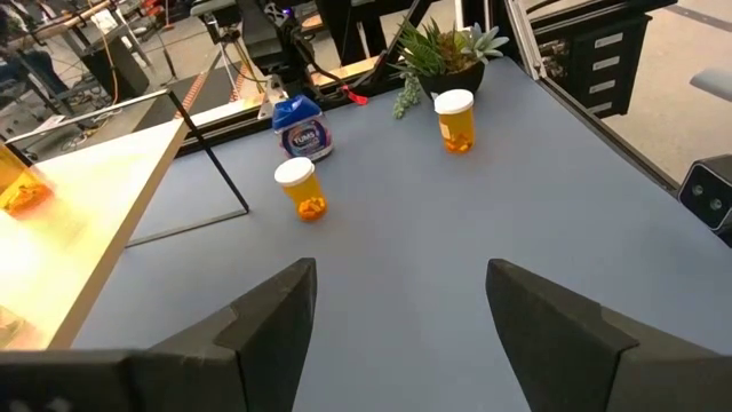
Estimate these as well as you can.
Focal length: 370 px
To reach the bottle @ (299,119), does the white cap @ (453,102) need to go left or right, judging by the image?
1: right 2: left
2

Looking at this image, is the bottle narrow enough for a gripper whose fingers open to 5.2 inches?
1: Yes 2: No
1

